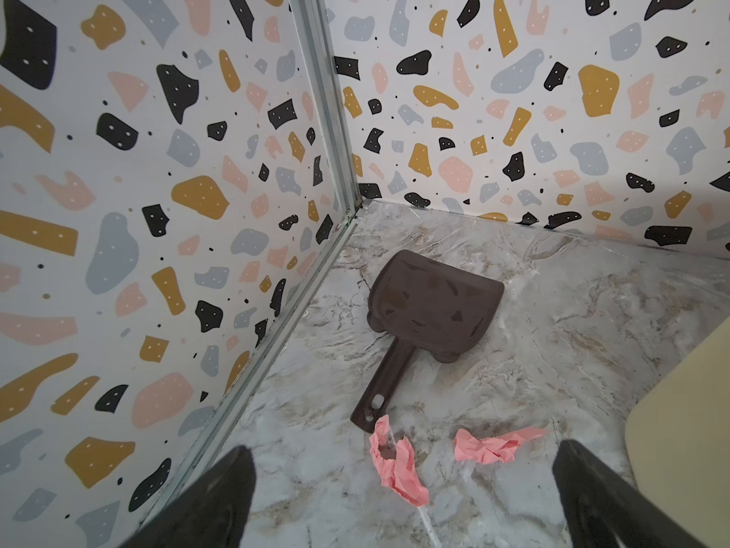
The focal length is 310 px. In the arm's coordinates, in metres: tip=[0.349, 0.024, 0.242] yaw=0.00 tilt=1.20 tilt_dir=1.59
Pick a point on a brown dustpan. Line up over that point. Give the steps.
Brown dustpan: pixel (431, 303)
Where the gripper would land: (415, 546)
Gap right in the image ~ 0.031 m
Gap up in the image ~ 0.237 m
Image right, in the arm's axes = (cos(yaw), sin(yaw)) = (cos(0.00), sin(0.00)) = (1.000, 0.000)
Image up, in the arm's axes = (-sin(yaw), cos(yaw)) = (0.000, 1.000)
Move = gap right * image right + gap up * image up = 0.031 * (1.000, 0.000) + 0.237 * (0.000, 1.000) = (0.031, 0.237) m
Target = tip + move = (0.349, 0.024) + (0.031, 0.237) = (0.380, 0.261) m
Length of the move = sqrt(0.031**2 + 0.237**2) = 0.239 m
Already lined up (within 0.02 m)? 0.239 >= 0.02, so no
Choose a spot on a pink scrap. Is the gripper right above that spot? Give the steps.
Pink scrap: pixel (395, 471)
Where the gripper would land: (415, 546)
Gap right in the image ~ -0.016 m
Gap up in the image ~ 0.051 m
Image right, in the arm's axes = (cos(yaw), sin(yaw)) = (cos(0.00), sin(0.00)) = (1.000, 0.000)
Image up, in the arm's axes = (-sin(yaw), cos(yaw)) = (0.000, 1.000)
Move = gap right * image right + gap up * image up = -0.016 * (1.000, 0.000) + 0.051 * (0.000, 1.000) = (-0.016, 0.051) m
Target = tip + move = (0.349, 0.024) + (-0.016, 0.051) = (0.333, 0.075) m
Length of the move = sqrt((-0.016)**2 + 0.051**2) = 0.053 m
Lined up (within 0.02 m)? 0.053 >= 0.02, so no
